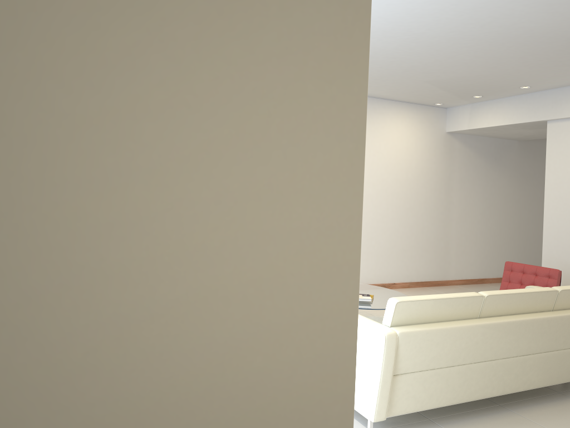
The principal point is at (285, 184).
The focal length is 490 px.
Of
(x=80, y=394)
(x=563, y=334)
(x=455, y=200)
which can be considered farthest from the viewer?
(x=455, y=200)

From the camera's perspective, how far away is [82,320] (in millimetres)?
841

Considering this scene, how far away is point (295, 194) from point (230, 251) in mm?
179

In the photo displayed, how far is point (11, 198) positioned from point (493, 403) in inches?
159

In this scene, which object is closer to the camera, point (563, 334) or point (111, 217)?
point (111, 217)

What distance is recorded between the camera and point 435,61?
585cm

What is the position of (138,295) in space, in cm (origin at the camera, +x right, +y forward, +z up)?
(-26, 88, -20)

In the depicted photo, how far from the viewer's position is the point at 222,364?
95 centimetres

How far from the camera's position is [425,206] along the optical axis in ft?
28.4

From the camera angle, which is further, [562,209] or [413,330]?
[562,209]

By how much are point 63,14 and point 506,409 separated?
4076 mm

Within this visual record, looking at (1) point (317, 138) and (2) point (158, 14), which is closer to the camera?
(2) point (158, 14)

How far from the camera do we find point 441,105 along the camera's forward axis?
28.4ft

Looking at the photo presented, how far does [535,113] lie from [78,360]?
25.2 ft

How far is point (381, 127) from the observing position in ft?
27.0

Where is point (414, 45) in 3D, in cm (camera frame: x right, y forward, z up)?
(139, 530, 149)

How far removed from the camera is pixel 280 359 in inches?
39.6

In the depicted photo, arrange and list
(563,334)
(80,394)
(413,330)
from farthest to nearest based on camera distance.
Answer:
(563,334)
(413,330)
(80,394)

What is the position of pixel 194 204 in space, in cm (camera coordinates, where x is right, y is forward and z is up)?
(-17, 92, -4)

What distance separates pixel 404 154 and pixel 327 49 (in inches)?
302

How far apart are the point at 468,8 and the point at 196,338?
410cm

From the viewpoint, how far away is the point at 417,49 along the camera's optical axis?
5.43 meters

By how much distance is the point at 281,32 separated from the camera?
39.3 inches
